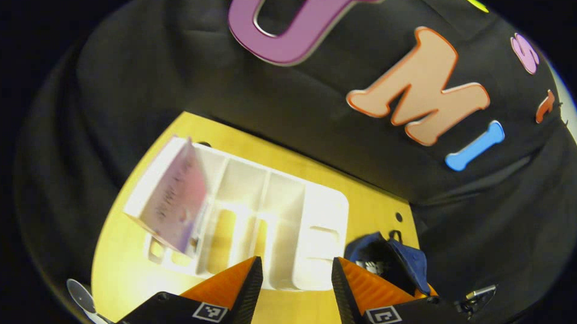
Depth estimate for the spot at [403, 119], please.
16.7 inches.
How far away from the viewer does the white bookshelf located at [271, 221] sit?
19.7 inches.
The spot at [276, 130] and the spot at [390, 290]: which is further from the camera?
The spot at [276, 130].
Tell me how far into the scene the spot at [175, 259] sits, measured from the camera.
12.9 inches.
